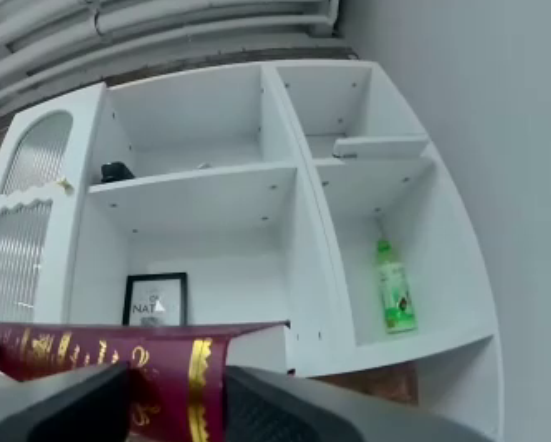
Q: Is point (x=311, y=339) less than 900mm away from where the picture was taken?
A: yes
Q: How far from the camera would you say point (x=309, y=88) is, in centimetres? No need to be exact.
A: 65
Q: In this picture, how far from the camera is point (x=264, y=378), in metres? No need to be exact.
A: 0.09
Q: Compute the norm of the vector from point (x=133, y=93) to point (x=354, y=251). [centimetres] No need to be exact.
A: 67
